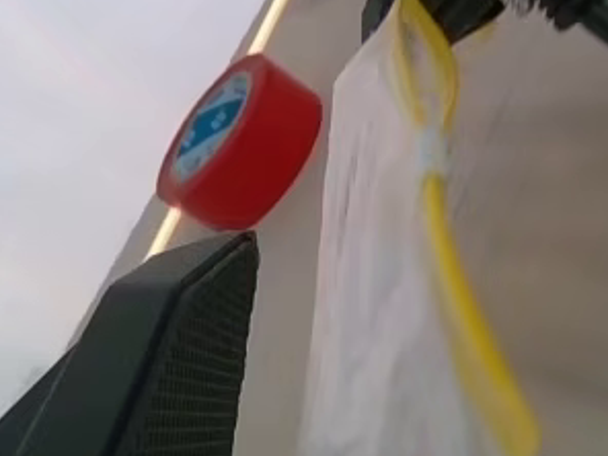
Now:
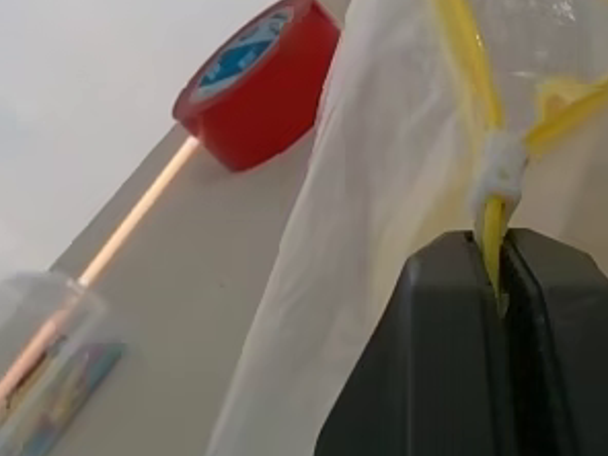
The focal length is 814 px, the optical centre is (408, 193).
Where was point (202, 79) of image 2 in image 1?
[178, 149]
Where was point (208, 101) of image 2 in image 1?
[185, 179]
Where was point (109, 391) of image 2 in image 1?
out of view
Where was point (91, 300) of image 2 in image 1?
hidden
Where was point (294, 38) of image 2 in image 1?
[255, 108]
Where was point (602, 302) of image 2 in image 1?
on the gripper
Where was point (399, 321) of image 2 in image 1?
on the gripper
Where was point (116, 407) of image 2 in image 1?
out of view
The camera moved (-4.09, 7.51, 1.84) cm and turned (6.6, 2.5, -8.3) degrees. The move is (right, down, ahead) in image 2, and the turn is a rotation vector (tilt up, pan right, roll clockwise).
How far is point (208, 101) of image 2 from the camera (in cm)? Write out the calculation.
In image 1: (185, 179)
Lens distortion: small
Without the rotation = (185, 179) rotated by (-6.6, -2.5, 8.3) degrees = (143, 238)
Disparity in y = 238 - 101 = 137 px
Pixels from centre = 238 - 193 = 45 px
Depth = (focal length * move down - pixels from centre * move ahead) / disparity = (814 * 7.51 - 45 * 1.84) / 137 = (6113.14 - 82.8) / 137 = 6030.34 / 137 = 44.0 cm
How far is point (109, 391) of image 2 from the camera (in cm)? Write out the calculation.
In image 1: out of view, so can't triangulate
Depth ≈ 36.0 cm
